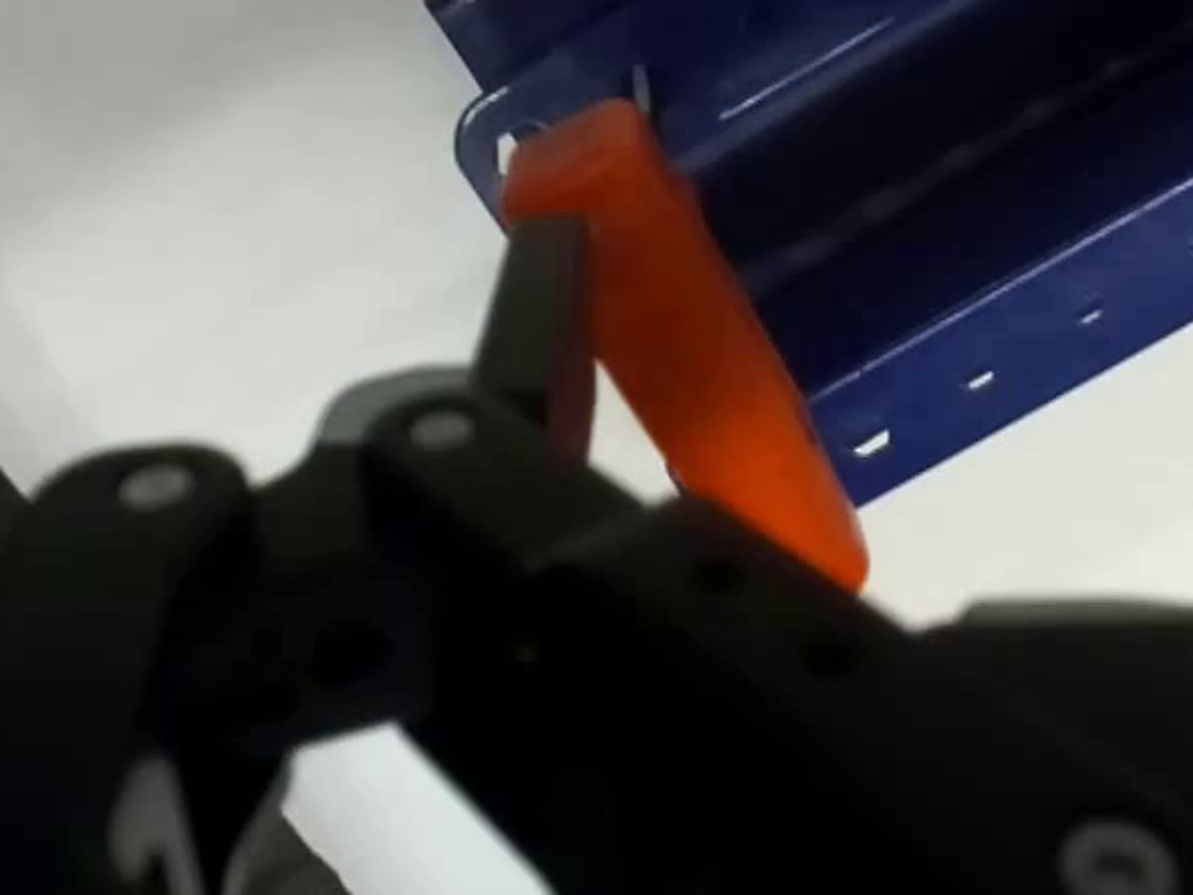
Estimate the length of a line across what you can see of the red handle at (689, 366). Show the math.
Real span ≈ 1.8 cm
Opposite edges: (628, 404), (760, 323)
Apparent span = √((760 - 628)² + (404 - 323)²) = 155 px
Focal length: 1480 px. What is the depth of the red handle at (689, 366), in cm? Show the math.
Distance = focal length · real span / apparent span = 1480 · 1.8 / 155 = 17.2 cm
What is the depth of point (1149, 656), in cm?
9.2
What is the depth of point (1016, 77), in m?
0.310
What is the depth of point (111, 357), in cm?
31.7
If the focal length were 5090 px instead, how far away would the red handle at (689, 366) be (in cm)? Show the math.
Distance = focal length · real span / apparent span = 5090 · 1.8 / 155 = 59.1 cm
